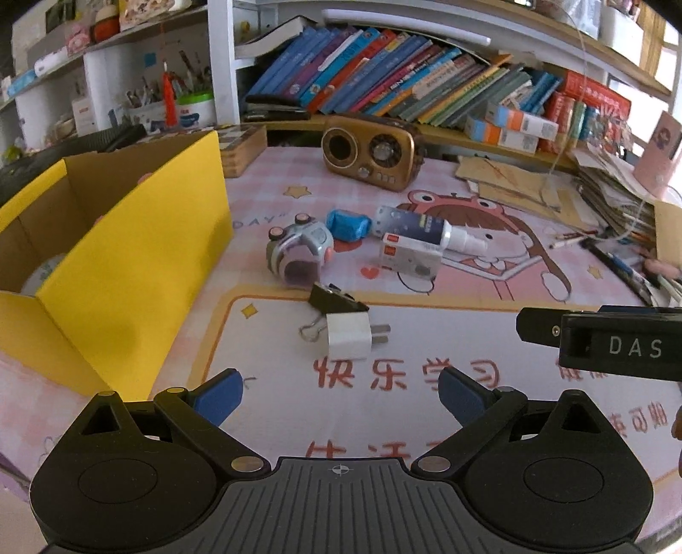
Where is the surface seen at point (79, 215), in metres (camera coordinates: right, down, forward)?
(-0.342, -0.102, 0.299)

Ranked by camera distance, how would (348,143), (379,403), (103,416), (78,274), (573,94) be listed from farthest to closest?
(573,94), (348,143), (379,403), (78,274), (103,416)

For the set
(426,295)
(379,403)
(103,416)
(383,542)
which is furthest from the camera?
(426,295)

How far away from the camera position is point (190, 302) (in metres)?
0.245

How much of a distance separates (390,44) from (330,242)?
46.1cm

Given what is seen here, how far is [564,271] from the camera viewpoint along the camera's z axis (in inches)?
12.03

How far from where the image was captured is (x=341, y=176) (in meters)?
0.430

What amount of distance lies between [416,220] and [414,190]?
0.137 meters

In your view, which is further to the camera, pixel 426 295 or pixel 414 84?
pixel 414 84

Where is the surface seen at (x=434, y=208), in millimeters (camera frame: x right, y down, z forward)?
(117, -109, 382)

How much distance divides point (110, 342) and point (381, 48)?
1.998 feet

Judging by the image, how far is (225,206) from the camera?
0.951 feet

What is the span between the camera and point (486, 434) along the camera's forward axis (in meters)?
0.068

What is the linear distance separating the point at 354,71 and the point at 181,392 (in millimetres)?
606

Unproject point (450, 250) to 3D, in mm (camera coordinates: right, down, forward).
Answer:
(112, -45, 317)

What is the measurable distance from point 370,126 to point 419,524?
405 mm

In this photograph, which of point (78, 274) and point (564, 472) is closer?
point (564, 472)

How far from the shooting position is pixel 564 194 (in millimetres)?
445

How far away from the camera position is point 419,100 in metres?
0.523

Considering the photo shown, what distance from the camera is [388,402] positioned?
0.197 m

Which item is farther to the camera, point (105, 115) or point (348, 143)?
point (105, 115)

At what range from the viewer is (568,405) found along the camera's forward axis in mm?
72

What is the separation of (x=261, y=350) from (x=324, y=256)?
94mm
